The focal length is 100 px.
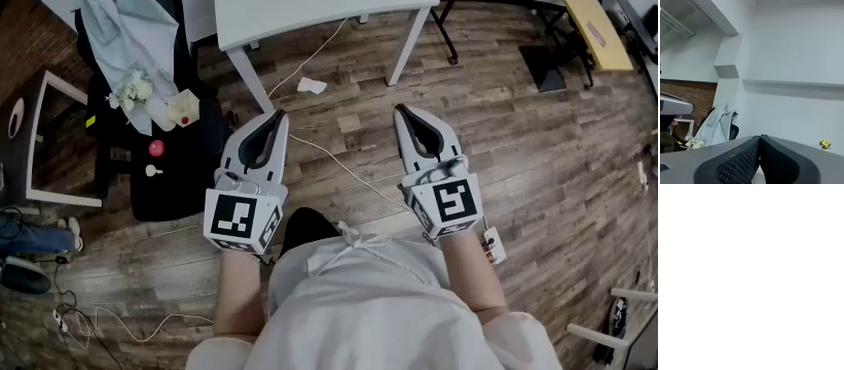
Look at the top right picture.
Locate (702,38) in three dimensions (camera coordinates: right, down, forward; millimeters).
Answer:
(-1253, -1284, 2290)

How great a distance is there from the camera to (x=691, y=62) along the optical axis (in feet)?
7.204

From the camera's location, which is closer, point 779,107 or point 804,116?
point 804,116

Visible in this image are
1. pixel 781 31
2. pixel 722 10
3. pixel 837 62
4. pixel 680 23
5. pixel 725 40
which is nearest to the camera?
pixel 837 62

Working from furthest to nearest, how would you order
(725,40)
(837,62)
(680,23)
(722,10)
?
(680,23)
(725,40)
(722,10)
(837,62)

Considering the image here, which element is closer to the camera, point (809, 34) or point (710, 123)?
point (710, 123)

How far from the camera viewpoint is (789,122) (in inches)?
46.33

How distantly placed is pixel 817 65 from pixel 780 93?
57.0 centimetres

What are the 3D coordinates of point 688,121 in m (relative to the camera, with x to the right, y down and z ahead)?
(-1.046, 0.489, 1.566)

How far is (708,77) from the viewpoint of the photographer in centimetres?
178.5

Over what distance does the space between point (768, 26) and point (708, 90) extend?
152.5cm

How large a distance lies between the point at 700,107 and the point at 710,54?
3.367 ft

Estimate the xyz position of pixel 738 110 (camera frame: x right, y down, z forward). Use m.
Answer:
(-0.187, 0.252, 1.404)

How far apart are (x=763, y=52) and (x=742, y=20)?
0.694 m

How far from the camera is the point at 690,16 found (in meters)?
2.287

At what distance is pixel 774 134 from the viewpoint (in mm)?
1219

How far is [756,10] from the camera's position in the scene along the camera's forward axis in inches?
67.30

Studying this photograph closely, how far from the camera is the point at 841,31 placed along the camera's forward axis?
96.1 centimetres

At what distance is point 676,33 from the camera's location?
10.480 ft

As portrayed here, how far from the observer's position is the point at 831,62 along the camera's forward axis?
956mm

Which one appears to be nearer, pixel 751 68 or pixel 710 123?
pixel 710 123

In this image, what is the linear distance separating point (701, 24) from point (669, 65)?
5.321 feet

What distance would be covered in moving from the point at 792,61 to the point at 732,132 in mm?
1032
